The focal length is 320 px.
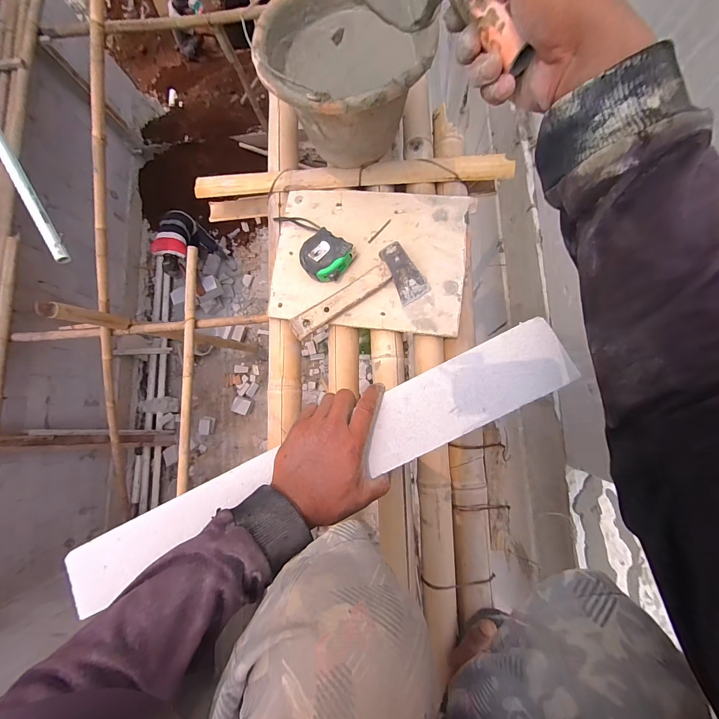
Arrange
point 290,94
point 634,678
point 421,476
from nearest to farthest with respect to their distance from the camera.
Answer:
point 634,678 → point 290,94 → point 421,476

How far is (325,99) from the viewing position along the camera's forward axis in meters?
0.417

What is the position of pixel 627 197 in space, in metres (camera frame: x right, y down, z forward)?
(0.169, -0.102, 0.203)

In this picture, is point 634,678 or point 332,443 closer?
point 634,678

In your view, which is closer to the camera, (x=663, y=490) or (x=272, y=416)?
(x=663, y=490)

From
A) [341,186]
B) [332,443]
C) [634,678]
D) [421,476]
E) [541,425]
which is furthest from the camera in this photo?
[541,425]

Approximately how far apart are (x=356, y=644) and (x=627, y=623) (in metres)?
0.172

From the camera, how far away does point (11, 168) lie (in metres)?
0.847

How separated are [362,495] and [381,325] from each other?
0.983 ft

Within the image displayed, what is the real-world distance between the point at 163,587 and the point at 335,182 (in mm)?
613

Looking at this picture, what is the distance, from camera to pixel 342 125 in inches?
18.87

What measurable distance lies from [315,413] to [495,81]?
31.8 cm

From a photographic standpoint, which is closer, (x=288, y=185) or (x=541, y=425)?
(x=288, y=185)

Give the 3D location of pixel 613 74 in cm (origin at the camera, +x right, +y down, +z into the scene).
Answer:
(14.9, -16.8, 19.0)

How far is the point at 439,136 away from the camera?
1.975 ft

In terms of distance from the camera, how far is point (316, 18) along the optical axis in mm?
498

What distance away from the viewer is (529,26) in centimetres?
20.9

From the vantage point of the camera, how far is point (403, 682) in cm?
17.8

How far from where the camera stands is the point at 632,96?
190 mm

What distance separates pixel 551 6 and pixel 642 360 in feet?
0.734

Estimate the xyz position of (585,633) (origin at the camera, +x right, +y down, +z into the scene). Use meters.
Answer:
(0.139, 0.168, 0.199)

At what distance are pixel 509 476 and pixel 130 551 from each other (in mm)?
817

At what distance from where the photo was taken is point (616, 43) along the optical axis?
0.613 feet
